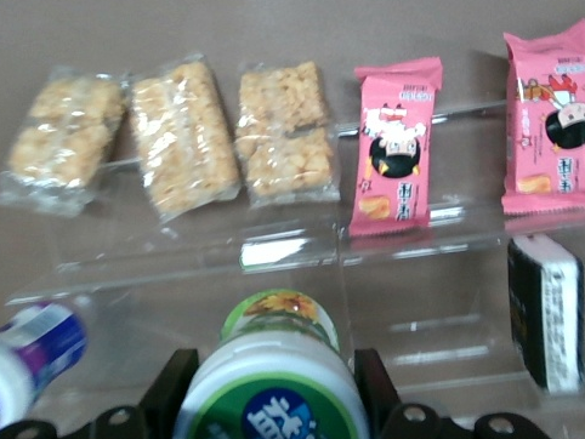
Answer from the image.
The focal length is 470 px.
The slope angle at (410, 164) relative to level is 5°.
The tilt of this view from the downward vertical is 11°.
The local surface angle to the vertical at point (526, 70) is 83°.
